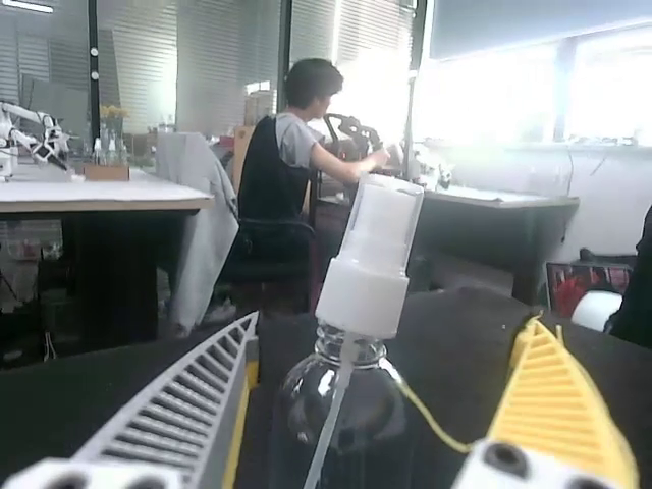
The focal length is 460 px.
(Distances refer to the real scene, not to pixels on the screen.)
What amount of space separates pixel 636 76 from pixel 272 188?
159.3 cm

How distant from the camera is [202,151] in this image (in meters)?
1.32

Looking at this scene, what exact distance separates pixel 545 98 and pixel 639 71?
403mm

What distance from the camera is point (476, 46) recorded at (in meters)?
2.58

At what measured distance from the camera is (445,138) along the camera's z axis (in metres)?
2.71

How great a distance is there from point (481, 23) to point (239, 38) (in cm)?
134.5

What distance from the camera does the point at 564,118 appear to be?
7.063ft

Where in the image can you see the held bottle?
(341, 412)

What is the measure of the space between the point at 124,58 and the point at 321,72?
130.8 centimetres

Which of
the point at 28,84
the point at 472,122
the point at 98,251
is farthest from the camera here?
the point at 472,122

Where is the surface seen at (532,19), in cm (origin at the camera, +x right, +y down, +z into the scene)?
(108.3, -108.6, 230.6)

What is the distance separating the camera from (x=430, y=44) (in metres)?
2.87

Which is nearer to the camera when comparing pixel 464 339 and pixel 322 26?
pixel 464 339

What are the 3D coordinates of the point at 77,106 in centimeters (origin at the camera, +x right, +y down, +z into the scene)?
(-103.4, -58.2, 204.3)

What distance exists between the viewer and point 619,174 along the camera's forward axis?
6.309 feet

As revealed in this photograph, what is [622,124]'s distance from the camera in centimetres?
195.3

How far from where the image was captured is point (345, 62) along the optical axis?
286.8 cm

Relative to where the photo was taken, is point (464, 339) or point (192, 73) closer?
point (464, 339)
